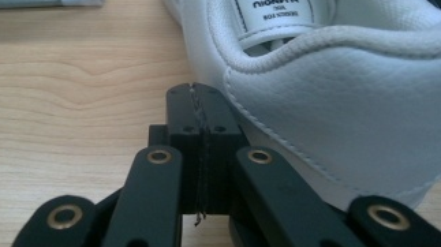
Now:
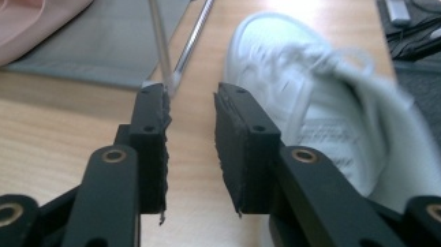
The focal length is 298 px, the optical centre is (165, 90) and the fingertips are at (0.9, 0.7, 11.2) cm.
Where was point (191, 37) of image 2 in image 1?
out of view
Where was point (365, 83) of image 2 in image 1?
out of view
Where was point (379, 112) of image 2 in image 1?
out of view
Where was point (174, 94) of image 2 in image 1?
[102, 3]
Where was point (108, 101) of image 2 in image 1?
[24, 23]
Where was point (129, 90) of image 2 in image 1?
[49, 8]
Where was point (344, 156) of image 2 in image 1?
out of view
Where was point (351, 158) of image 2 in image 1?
out of view
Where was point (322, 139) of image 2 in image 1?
out of view
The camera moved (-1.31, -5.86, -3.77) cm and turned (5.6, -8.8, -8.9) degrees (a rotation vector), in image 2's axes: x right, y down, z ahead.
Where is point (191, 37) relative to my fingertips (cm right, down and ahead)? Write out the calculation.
Match in image 1: out of view, so can't triangulate
Depth: about 36.0 cm
Right of the camera = (x - centre x) * depth / focal length = (191 - 165) * 36.0 / 298 = 3.1 cm
Down from the camera = (y - centre y) * depth / focal length = (37 - 90) * 36.0 / 298 = -6.4 cm
Offset = (right, down, depth) - fingertips = (3.1, -6.4, 36.0) - (0.9, 0.7, 11.2) = (2.2, -7.1, 24.8) cm
Between the fingers? no
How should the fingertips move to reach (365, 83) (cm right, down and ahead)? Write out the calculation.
Match in image 1: out of view, so can't triangulate
Depth: about 18.1 cm
Right of the camera: about 12.3 cm
Down from the camera: about -0.4 cm
Offset = (right, down, depth) - fingertips = (12.3, -0.4, 18.1) - (0.9, 0.7, 11.2) = (11.4, -1.1, 6.9) cm
Between the fingers? no
